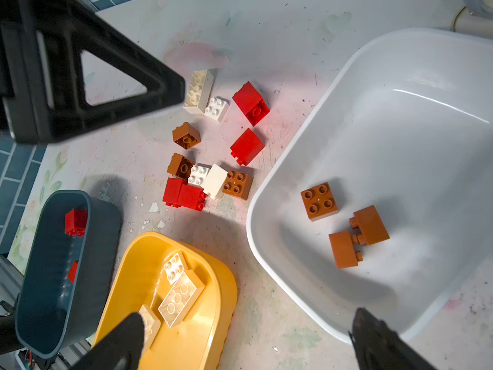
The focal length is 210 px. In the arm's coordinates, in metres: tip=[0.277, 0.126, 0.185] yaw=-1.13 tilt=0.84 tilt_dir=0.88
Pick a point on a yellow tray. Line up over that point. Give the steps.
Yellow tray: pixel (183, 356)
Spot straight below the gripper: (295, 291)
Offset right in the image ~ -0.175 m
Offset up in the image ~ -0.091 m
Image right, in the arm's axes = (cos(yaw), sin(yaw)) = (cos(-1.13), sin(-1.13)) = (0.427, -0.904)
Image up, in the arm's axes = (-sin(yaw), cos(yaw)) = (0.904, 0.427)
Move = offset right * image right + offset up * image up = -0.175 * (0.427, -0.904) + (-0.091) * (0.904, 0.427) = (-0.157, 0.119) m
New position = tip + move = (0.277, 0.126) + (-0.157, 0.119) = (0.120, 0.245) m
Length of the move = sqrt((-0.157)**2 + 0.119**2) = 0.197 m
Lined up before the move (within 0.02 m)? 0.197 >= 0.02, so no
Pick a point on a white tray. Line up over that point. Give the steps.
White tray: pixel (419, 135)
Spot straight below the gripper: (295, 291)
Offset right in the image ~ 0.131 m
Offset up in the image ~ 0.144 m
Image right, in the arm's axes = (cos(yaw), sin(yaw)) = (cos(-1.13), sin(-1.13)) = (0.427, -0.904)
Image up, in the arm's axes = (-sin(yaw), cos(yaw)) = (0.904, 0.427)
Move = offset right * image right + offset up * image up = 0.131 * (0.427, -0.904) + 0.144 * (0.904, 0.427) = (0.186, -0.057) m
New position = tip + move = (0.277, 0.126) + (0.186, -0.057) = (0.463, 0.069) m
Length of the move = sqrt(0.186**2 + (-0.057)**2) = 0.195 m
Lined up before the move (within 0.02 m)? 0.195 >= 0.02, so no
